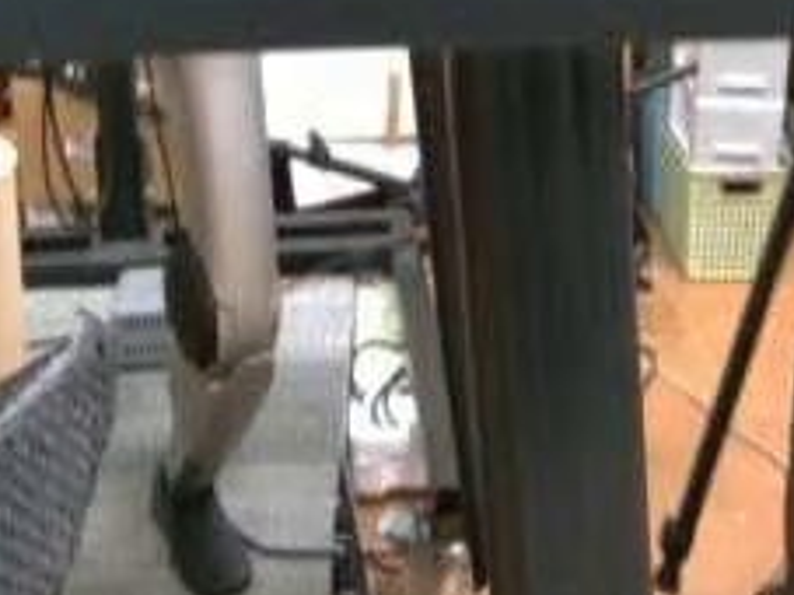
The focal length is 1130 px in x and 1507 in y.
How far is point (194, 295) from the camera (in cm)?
103.5
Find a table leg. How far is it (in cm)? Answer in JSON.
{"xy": [536, 120], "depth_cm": 27.2}
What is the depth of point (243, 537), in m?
1.293
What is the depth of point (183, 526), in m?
1.249
